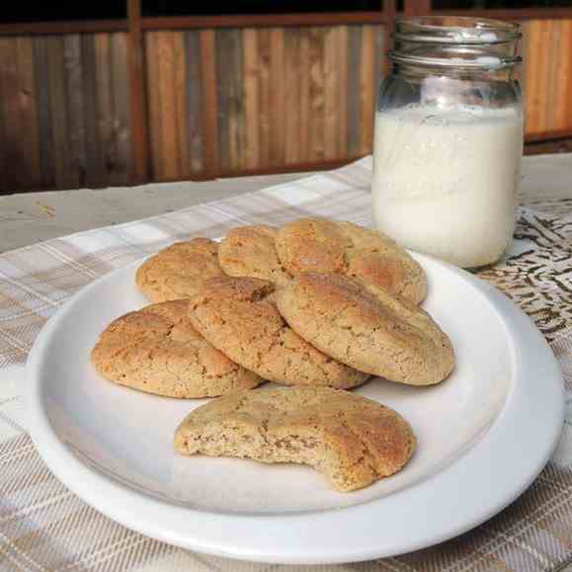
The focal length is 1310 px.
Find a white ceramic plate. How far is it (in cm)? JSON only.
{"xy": [285, 497], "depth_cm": 48.7}
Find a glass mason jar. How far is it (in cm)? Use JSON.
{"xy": [450, 139], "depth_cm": 71.3}
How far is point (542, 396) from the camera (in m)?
0.527
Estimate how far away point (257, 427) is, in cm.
49.7
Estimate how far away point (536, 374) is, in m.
0.544
